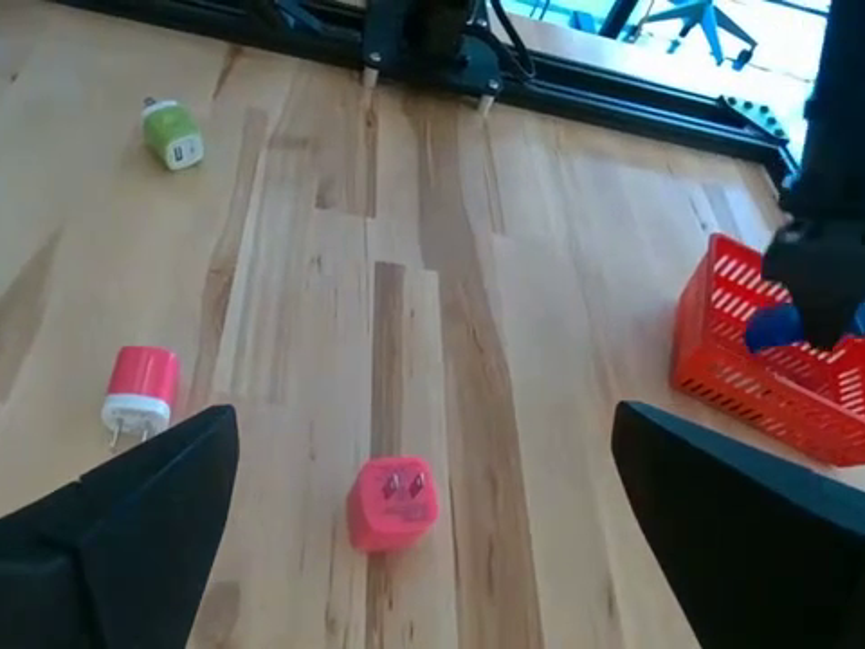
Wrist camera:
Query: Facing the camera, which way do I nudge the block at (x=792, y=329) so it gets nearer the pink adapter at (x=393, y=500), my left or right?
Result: right
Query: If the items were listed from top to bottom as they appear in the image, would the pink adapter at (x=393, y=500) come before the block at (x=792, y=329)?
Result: no
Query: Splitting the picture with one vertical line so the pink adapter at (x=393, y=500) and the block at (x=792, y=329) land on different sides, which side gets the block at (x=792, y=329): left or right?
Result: right
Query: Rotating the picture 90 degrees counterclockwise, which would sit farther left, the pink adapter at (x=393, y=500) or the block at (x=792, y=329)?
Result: the block
